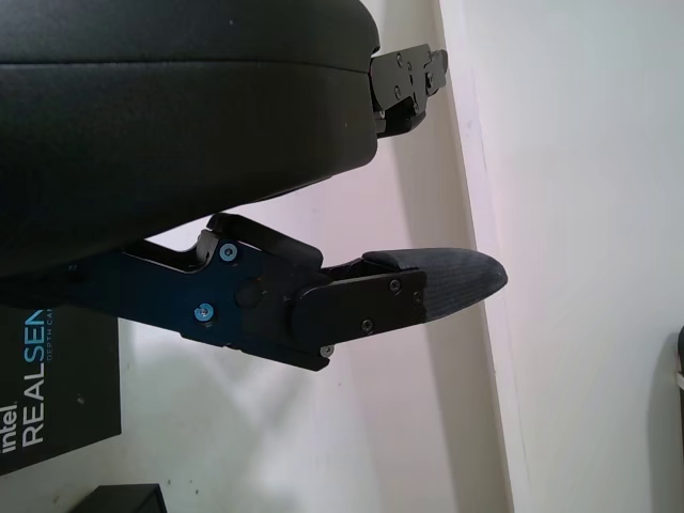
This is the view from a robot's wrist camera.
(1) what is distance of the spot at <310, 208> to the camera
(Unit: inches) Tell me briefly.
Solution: That's 20 in.
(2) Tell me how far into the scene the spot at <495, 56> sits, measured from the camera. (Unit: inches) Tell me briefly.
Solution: Approximately 21 in.
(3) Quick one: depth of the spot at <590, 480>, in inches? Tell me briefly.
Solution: Depth: 21 in.
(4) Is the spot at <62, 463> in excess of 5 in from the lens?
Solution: Yes.
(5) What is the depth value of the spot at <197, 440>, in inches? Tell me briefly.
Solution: Around 12 in.
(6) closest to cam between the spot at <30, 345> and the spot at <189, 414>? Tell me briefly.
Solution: The spot at <30, 345> is closer to the camera.
